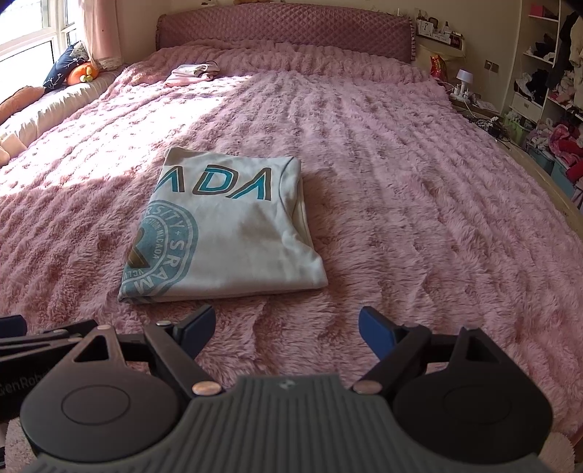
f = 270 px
Q1. Measure how much further back the point at (145, 75) is relative to the point at (437, 327).
A1. 97.6 cm

Q2. Who's farther from the camera here, the quilted headboard at pixel (284, 30) or the bedside lamp at pixel (464, 78)?
A2. the quilted headboard

Q3. How far into the scene is the point at (181, 55), counting from the camera?
A3. 147.6 cm

Q4. Give the range difference of the point at (440, 156) relative to the point at (236, 206).
A4. 23.1 cm

